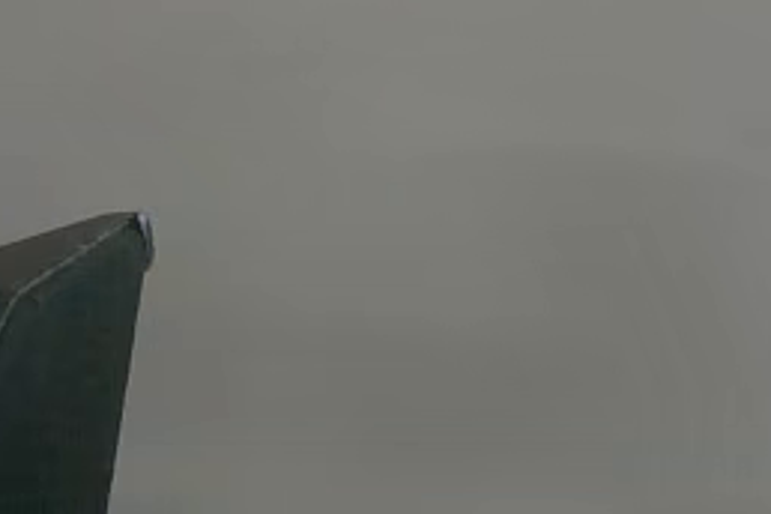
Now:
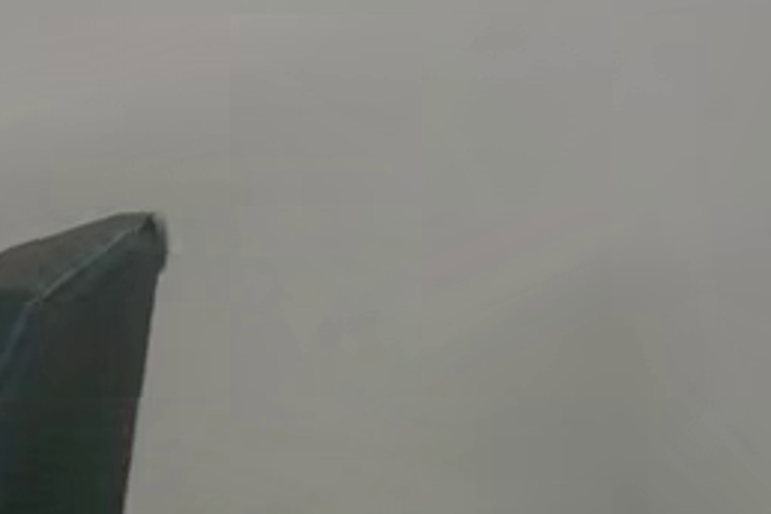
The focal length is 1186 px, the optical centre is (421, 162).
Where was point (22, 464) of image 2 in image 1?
on the gripper
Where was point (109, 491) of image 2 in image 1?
on the gripper
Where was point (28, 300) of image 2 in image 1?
on the gripper
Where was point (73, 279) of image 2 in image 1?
on the gripper
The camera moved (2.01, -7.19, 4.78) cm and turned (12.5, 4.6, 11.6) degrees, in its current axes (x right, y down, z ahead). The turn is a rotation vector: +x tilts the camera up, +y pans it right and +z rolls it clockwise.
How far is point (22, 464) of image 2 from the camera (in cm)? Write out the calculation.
In image 1: it moves with the camera, so can't triangulate
Depth by eye ≈ 6.8 cm
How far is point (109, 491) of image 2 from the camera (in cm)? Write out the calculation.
In image 1: it moves with the camera, so can't triangulate
Depth by eye ≈ 8.3 cm
